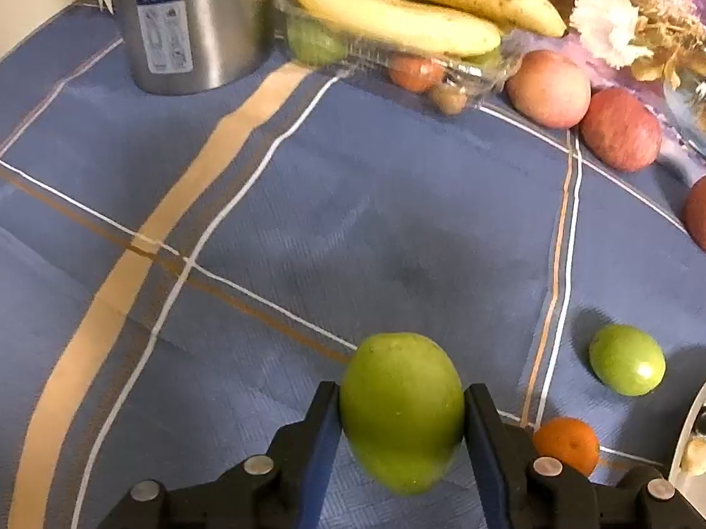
Query: What's the grasp width for the large green fruit located at (401, 411)?
A. 0.035 meters
B. 0.050 meters
Result: A
